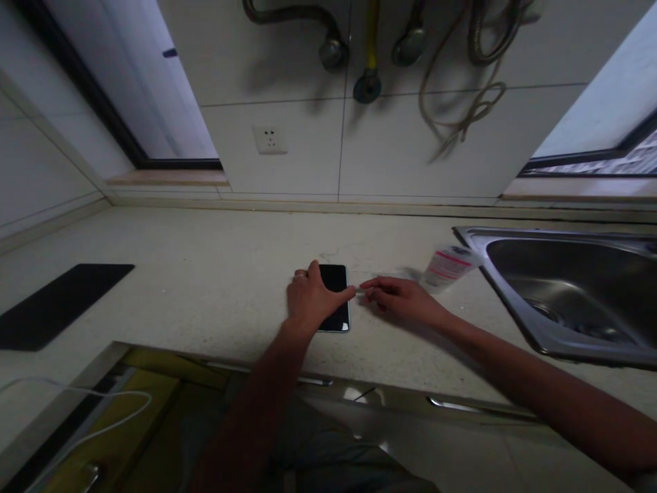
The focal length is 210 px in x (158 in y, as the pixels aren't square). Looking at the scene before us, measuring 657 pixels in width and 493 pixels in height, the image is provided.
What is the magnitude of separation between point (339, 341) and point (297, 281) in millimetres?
147

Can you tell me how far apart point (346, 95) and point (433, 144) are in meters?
0.251

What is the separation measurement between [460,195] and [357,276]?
0.462 m

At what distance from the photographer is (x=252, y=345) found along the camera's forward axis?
0.333 meters

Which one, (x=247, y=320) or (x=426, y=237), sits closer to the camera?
(x=247, y=320)

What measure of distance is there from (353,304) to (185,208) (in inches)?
31.28

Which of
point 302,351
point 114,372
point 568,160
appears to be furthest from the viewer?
point 568,160

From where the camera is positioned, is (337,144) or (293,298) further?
(337,144)

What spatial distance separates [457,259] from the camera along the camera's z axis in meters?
0.365

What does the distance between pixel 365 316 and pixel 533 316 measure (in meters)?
0.291

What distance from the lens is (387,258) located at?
1.744 feet

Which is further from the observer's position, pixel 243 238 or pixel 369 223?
pixel 369 223

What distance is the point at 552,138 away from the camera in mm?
525

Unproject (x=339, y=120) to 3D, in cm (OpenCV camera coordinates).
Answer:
(2.4, -40.2, 52.0)

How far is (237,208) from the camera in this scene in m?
0.752

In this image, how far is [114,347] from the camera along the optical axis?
0.332 metres

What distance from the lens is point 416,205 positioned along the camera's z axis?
0.694 meters

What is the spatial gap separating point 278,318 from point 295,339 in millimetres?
82

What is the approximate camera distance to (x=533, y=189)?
63.5 cm

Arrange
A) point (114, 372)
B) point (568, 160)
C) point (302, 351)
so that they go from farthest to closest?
point (568, 160), point (114, 372), point (302, 351)

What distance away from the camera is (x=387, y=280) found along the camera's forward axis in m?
0.357

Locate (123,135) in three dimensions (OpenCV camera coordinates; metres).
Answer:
(-0.797, -0.573, 0.749)

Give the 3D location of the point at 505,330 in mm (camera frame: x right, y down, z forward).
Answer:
(286, 181, 380)
